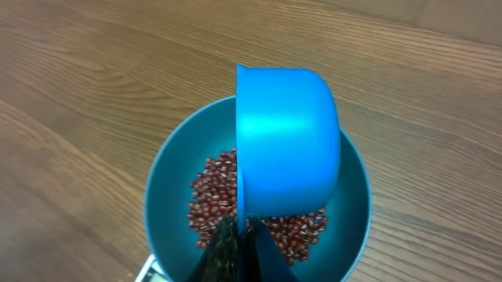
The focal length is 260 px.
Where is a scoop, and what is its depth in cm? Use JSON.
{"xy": [286, 117], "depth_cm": 10.7}
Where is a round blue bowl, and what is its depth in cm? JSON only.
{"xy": [202, 137], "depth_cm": 24.0}
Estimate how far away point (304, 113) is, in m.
0.11
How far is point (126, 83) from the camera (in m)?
0.38
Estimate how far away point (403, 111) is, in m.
0.31
